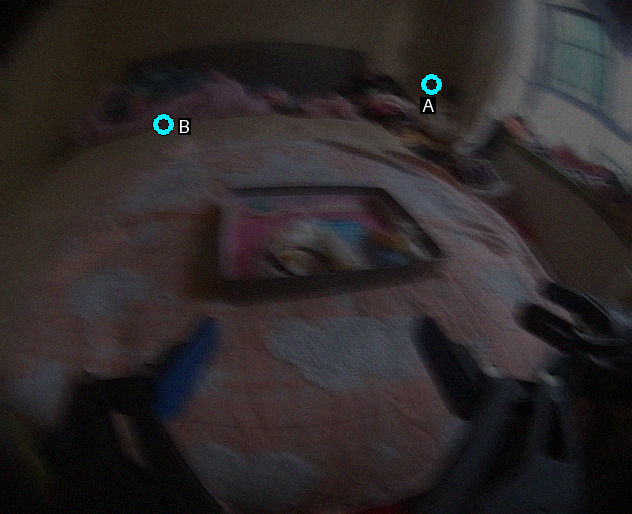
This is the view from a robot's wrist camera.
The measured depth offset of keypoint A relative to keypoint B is 64 centimetres.
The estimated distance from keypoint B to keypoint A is 231 centimetres.
